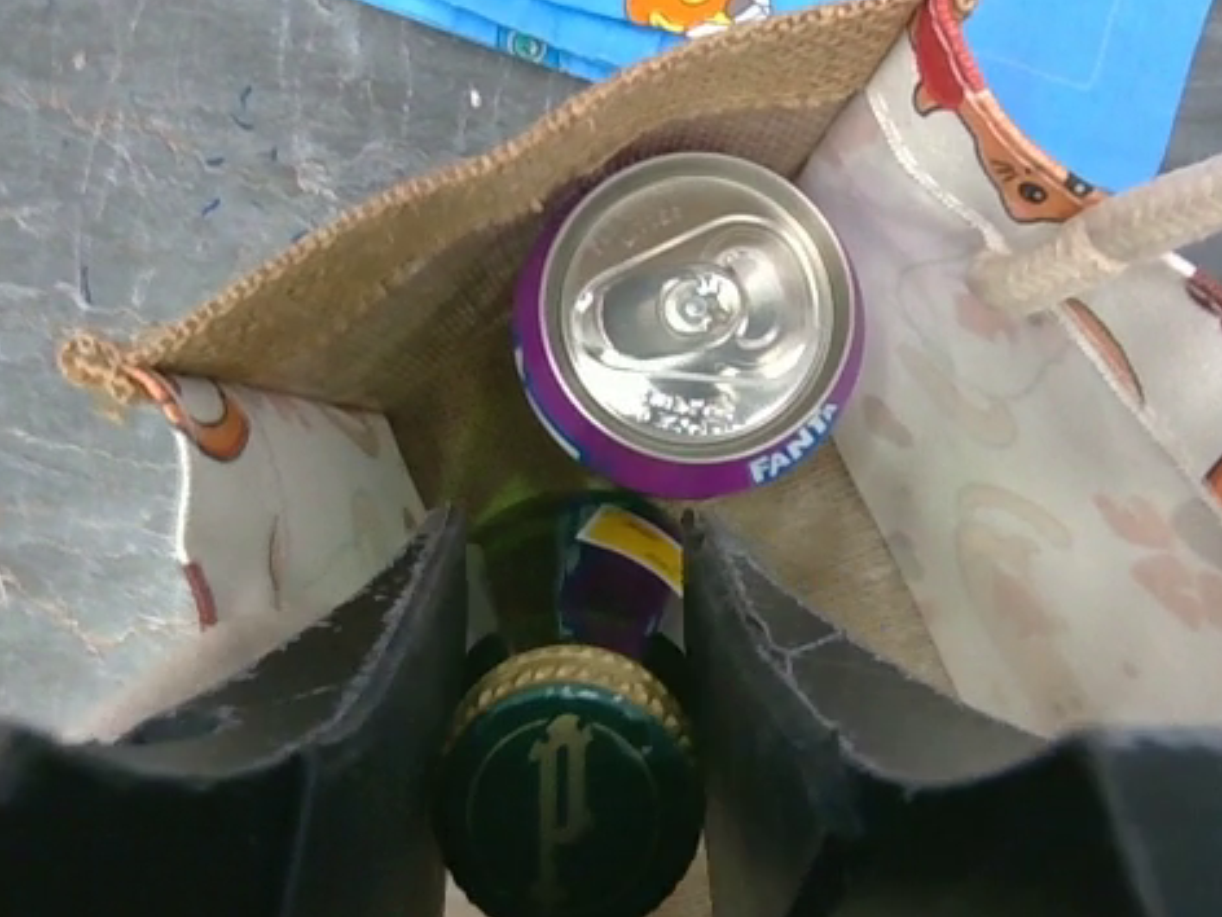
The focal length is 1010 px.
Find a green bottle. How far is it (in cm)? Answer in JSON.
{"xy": [570, 799], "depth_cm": 10.2}
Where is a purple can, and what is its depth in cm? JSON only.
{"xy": [689, 301], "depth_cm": 17.5}
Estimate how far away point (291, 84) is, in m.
0.297
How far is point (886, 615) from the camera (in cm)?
28.0
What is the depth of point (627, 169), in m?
0.173
